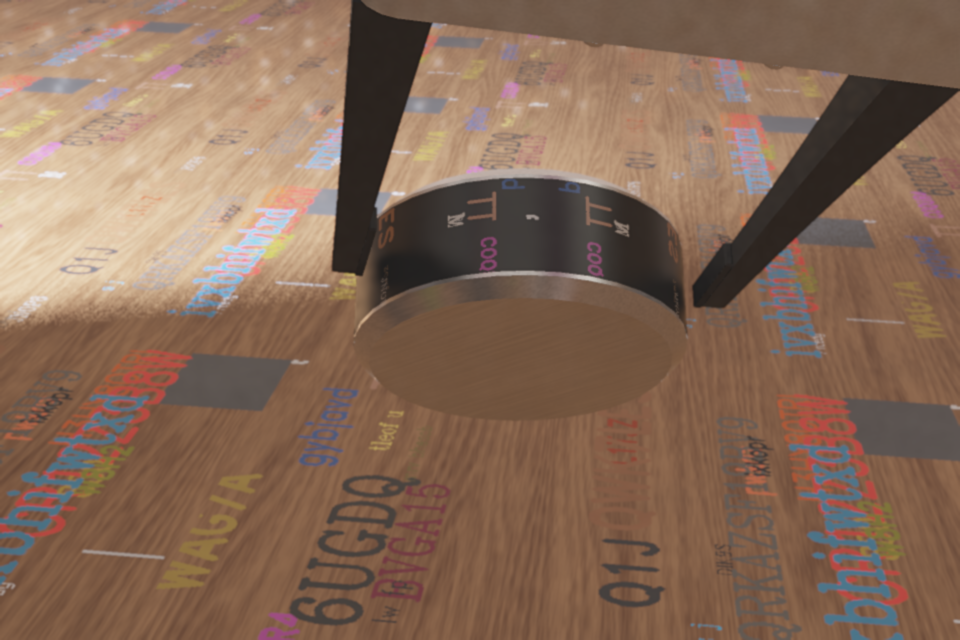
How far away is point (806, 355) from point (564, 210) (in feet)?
1.526

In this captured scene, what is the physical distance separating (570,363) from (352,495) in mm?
261

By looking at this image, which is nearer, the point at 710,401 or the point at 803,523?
the point at 803,523

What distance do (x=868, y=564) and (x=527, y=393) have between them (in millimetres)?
241

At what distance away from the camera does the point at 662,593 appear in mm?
568

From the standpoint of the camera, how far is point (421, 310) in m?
0.365

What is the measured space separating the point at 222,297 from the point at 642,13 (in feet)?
2.035

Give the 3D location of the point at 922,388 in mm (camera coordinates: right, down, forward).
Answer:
(219, 34, 765)

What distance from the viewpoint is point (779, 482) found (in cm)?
65.9

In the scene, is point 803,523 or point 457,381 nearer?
point 457,381

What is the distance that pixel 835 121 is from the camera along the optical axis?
1.053 ft

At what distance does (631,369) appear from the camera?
39.5 centimetres

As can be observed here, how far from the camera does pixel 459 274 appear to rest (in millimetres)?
359

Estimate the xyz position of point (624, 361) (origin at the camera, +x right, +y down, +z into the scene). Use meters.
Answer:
(0.037, 0.011, 0.391)

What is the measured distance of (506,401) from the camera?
16.33 inches

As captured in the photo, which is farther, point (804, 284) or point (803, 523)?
point (804, 284)

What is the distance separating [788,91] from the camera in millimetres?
1457
